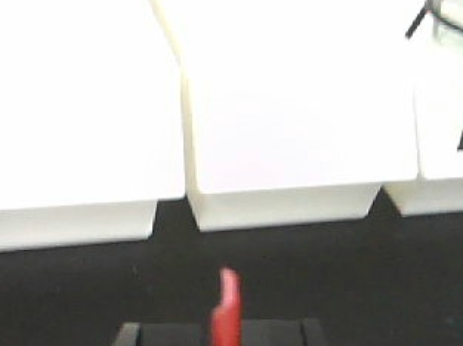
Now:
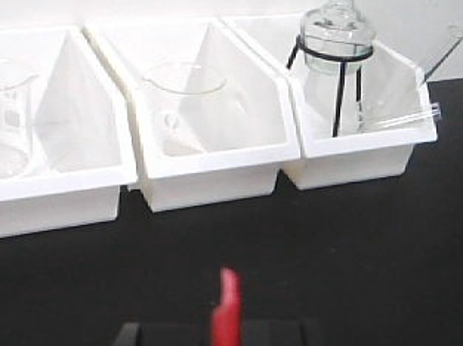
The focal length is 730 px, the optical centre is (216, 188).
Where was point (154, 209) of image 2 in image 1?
[203, 227]
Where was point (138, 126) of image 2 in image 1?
[192, 115]
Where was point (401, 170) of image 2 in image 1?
out of view
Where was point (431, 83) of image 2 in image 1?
out of view
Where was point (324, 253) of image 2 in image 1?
[437, 324]
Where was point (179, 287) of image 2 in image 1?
out of view
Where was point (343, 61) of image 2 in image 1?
out of view
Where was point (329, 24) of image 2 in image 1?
out of view
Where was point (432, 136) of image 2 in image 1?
out of view
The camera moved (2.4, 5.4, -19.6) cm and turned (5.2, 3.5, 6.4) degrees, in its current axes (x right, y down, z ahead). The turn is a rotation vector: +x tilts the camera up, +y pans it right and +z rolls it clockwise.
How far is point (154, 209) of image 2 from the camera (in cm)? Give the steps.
In image 1: (203, 227)
Lens distortion: small
With the camera's turn undone = (203, 227) rotated by (-5.2, -3.5, -6.4) degrees = (166, 298)
Shift in y = 298 - 209 = 89 px
Pixels from centre = 298 - 188 = 110 px
Depth = (focal length * move down - pixels from centre * move ahead) / shift = (730 * 5.4 - 110 * (-19.6)) / 89 = (3942 - (-2156)) / 89 = 6098 / 89 = 68.5 cm
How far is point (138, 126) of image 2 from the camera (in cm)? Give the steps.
In image 1: (192, 115)
Lens distortion: small
With the camera's turn undone = (192, 115) rotated by (-5.2, -3.5, -6.4) degrees = (143, 187)
Shift in y = 187 - 126 = 61 px
Pixels from centre = 187 - 188 = -1 px
Depth = (focal length * move down - pixels from centre * move ahead) / shift = (730 * 5.4 - (-1) * (-19.6)) / 61 = (3942 - 19.6) / 61 = 3922.4 / 61 = 64.3 cm
